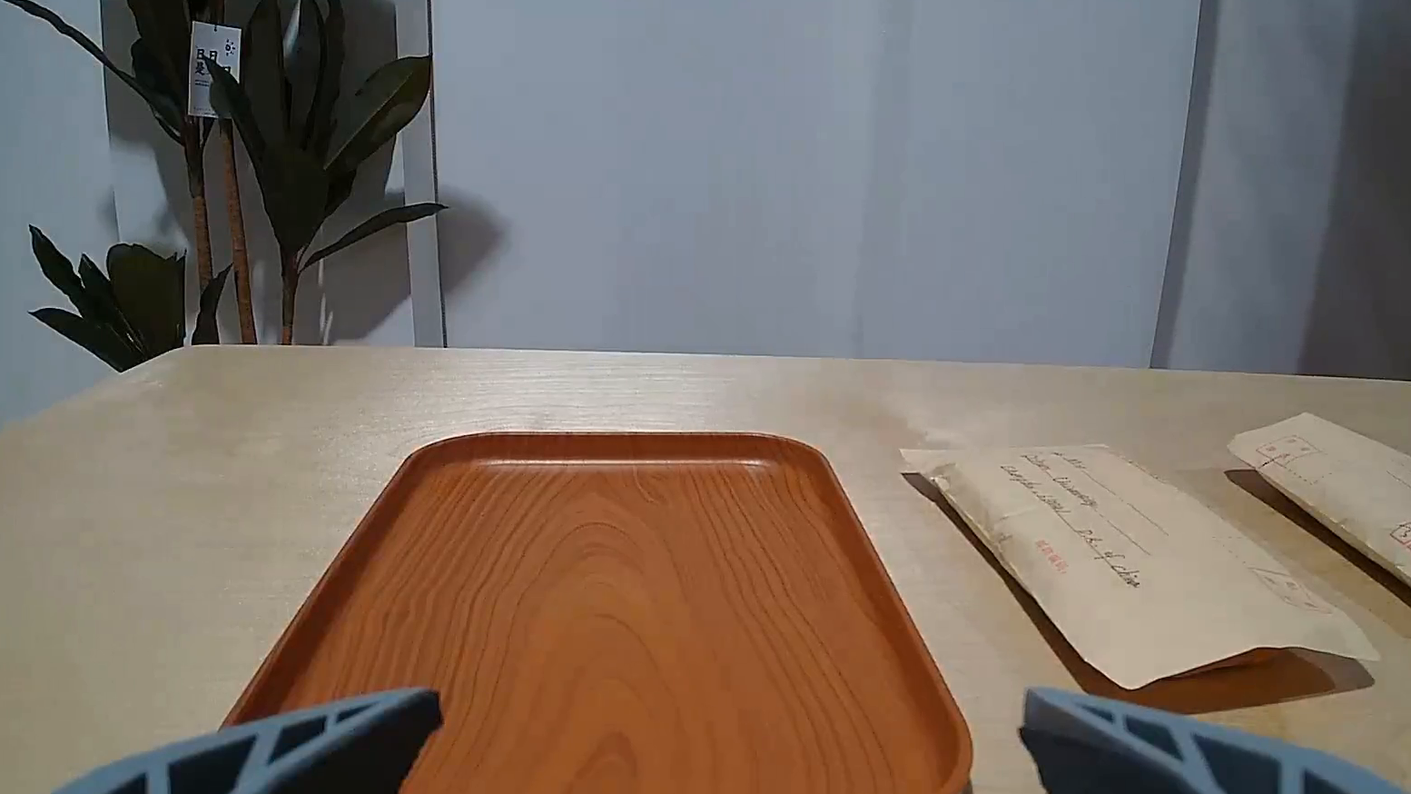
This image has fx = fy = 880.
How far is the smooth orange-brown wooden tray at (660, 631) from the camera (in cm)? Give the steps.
True span: about 17.3 cm
Edges: (270, 653), (925, 647)
Span in the image = sqrt((925 - 270)^2 + (653 - 647)^2) = 655 px
Depth = focal length * true span / span in the image = 880 * 17.3 / 655 = 23.2 cm
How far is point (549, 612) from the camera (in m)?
0.261
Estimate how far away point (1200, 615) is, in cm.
24.0
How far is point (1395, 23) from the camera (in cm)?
162.8
